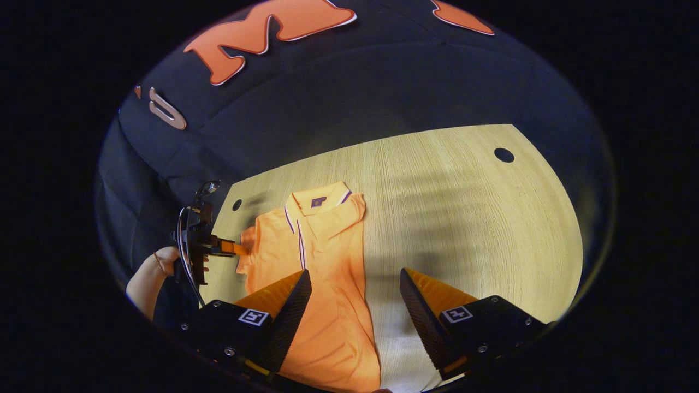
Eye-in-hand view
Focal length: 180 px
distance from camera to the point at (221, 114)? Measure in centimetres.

About 32.7 cm.

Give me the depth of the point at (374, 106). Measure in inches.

It's roughly 14.1 in from the lens.

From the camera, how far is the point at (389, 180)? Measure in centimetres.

Approximately 37.3 cm.

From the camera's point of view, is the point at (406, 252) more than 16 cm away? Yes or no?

yes

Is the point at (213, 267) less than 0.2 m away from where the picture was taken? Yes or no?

no

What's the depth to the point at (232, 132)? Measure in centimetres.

39.9 cm, roughly.

